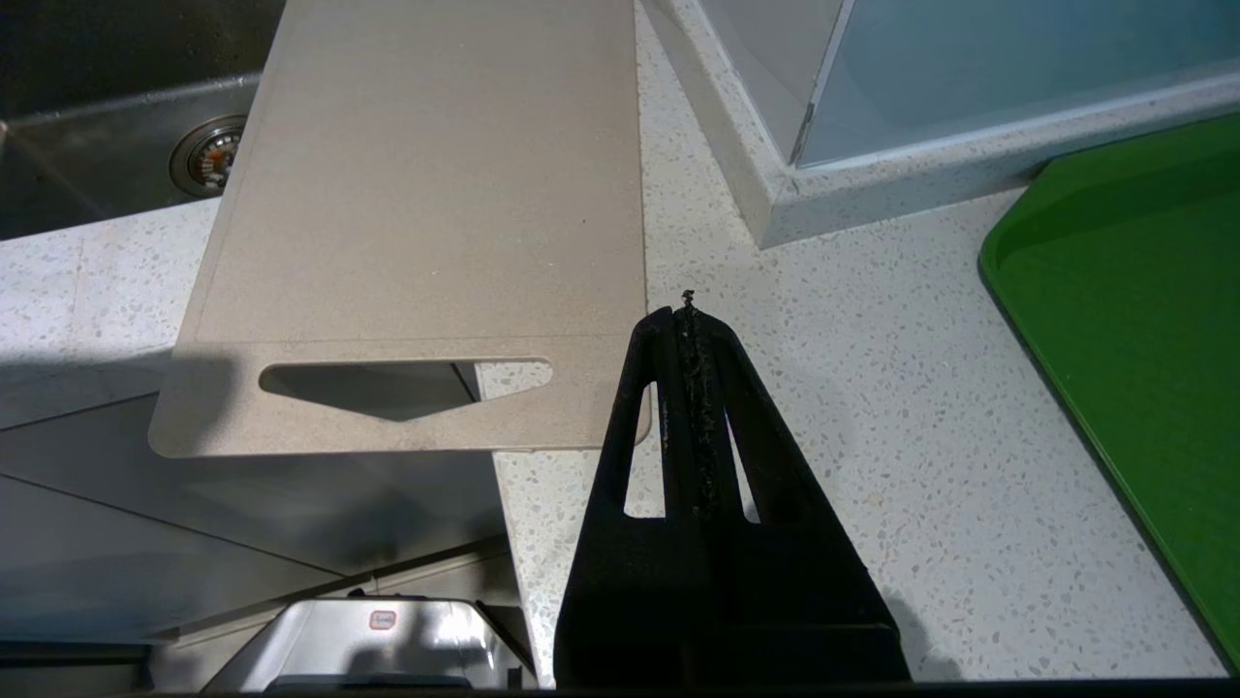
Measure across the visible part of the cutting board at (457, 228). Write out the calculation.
Actual size ≈ 24.7 cm
Edges: (213, 228), (641, 228)
Size in the image = 641 - 213 = 428 px
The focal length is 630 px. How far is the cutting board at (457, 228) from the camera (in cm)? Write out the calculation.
Distance = focal length · actual size / size in the image = 630 · 24.7 / 428 = 36.4 cm
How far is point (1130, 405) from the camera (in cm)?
30.5
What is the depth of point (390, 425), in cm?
30.4
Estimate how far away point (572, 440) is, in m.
0.30
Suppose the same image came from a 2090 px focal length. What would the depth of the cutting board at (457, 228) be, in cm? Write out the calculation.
Distance = focal length · actual size / size in the image = 2090 · 24.7 / 428 = 120.6 cm
